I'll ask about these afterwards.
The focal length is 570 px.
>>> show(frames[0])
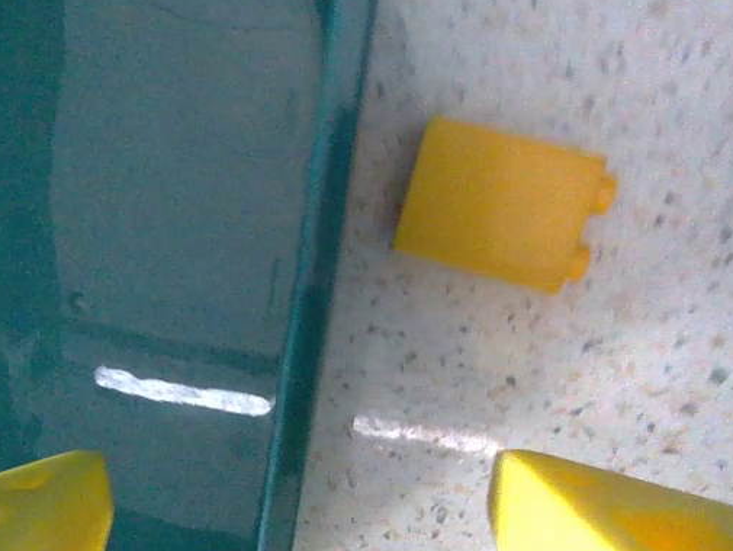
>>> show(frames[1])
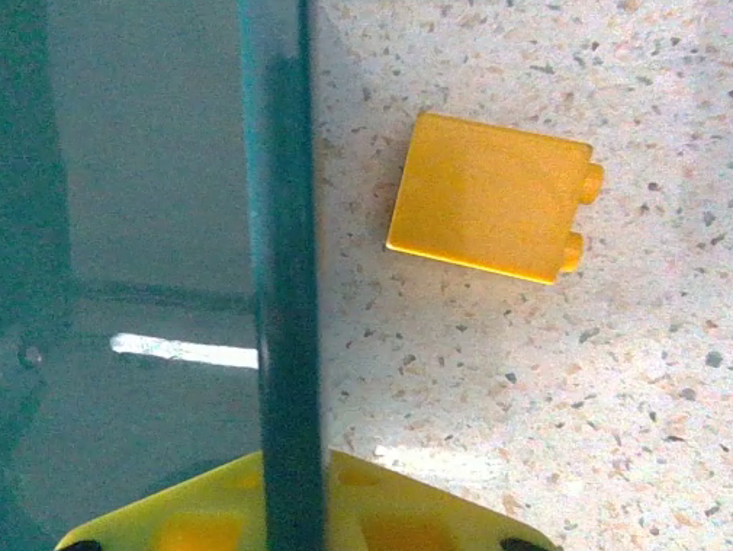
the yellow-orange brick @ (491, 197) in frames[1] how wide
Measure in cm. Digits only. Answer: 3.9
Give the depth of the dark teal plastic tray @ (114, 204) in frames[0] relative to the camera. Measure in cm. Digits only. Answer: 16.3
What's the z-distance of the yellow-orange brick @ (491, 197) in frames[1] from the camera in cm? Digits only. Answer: 12.6
